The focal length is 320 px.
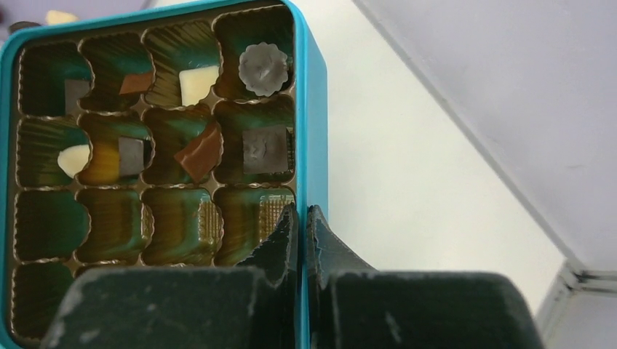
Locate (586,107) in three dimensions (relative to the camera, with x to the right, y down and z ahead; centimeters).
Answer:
(35.3, -8.7, 39.4)

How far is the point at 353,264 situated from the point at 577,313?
2.170 ft

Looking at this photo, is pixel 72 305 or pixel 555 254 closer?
pixel 72 305

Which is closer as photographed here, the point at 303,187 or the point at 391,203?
the point at 303,187

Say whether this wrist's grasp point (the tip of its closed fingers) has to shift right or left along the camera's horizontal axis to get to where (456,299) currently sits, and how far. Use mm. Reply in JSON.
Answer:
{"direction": "right", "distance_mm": 17}

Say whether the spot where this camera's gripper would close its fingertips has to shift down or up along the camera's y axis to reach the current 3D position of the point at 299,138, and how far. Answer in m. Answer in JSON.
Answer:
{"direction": "up", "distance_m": 0.033}

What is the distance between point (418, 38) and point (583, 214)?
1.241 feet

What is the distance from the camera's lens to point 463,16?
42.6 centimetres

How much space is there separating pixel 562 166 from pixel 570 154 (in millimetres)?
27

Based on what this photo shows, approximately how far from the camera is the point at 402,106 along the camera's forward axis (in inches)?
19.17

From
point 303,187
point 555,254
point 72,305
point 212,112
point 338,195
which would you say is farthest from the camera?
point 555,254

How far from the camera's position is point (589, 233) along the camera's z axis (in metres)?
0.50

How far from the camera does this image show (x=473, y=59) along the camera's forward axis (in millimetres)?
456

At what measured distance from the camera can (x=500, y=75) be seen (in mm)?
442

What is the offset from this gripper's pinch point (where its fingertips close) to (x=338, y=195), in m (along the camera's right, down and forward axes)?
(0.043, 0.010, 0.265)

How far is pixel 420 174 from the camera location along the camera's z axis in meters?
0.47

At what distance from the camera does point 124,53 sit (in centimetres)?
18.5

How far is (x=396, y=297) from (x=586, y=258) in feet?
2.29

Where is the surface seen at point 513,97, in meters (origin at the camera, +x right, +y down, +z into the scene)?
(0.297, -0.113, 0.449)

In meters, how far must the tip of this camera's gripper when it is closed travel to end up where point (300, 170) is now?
0.02

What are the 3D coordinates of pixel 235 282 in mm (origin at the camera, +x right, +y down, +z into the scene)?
(-8, 11, 33)

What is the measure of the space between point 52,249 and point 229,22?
17.0 cm

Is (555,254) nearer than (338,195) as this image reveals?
No

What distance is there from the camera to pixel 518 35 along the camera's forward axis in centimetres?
39.6

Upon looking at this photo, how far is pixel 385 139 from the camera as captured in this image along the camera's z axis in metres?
0.46

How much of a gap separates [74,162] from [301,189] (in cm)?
15.6

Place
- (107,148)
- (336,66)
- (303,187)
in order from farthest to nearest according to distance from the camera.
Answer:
(336,66) > (107,148) > (303,187)
